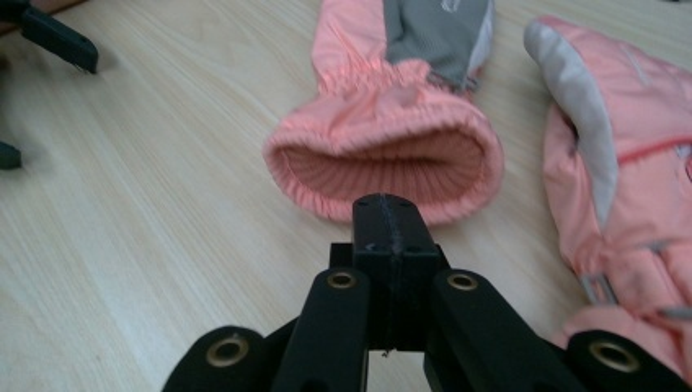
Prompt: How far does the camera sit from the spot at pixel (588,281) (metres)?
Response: 0.130 metres.

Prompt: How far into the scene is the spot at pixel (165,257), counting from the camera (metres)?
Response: 0.169 metres.

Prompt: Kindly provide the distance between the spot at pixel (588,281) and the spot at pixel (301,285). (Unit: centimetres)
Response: 11.3 centimetres.

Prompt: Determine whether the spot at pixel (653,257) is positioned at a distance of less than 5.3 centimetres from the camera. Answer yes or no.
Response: No.

